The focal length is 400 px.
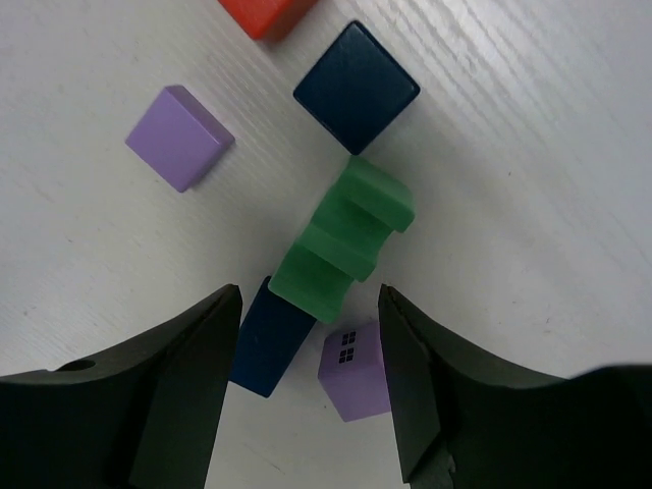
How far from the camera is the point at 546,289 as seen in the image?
175 mm

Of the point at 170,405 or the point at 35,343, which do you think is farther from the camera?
the point at 35,343

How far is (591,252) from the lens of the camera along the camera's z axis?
0.17 m

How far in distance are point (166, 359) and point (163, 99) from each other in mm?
107

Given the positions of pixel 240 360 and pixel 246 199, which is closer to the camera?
pixel 246 199

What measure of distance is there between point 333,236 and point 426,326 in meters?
0.06

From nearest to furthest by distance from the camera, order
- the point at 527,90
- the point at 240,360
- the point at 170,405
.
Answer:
the point at 170,405
the point at 527,90
the point at 240,360

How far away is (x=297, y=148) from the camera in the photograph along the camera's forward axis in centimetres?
16.4

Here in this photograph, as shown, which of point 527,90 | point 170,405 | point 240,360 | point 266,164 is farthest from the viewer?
point 240,360

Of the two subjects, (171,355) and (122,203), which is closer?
(171,355)

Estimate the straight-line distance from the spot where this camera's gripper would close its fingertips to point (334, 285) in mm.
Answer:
16

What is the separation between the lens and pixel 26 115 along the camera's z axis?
0.568ft

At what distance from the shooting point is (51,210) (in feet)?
0.63

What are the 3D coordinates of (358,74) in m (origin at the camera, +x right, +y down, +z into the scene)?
(0.010, -0.054, 0.122)

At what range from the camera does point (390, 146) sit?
0.519ft

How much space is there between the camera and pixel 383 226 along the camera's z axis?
0.15 meters

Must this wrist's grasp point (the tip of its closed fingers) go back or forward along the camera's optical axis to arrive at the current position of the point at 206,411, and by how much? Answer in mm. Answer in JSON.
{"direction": "back", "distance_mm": 41}

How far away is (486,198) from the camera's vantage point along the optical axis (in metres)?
0.16

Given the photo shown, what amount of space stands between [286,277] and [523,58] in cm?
11.8

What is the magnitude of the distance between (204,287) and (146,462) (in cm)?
13.0

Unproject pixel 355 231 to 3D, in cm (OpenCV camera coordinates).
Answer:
(1.1, -0.7, 15.1)

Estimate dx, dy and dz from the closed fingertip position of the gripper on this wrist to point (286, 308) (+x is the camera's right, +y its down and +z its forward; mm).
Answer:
(-11, 9, 30)

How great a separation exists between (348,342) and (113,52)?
0.517ft

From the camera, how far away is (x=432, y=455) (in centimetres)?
7.9

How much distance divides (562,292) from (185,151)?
0.17 meters

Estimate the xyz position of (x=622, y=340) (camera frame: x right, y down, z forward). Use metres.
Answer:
(0.136, 0.041, 0.181)

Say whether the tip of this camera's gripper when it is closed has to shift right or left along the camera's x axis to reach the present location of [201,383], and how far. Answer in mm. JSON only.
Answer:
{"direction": "left", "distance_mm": 26}
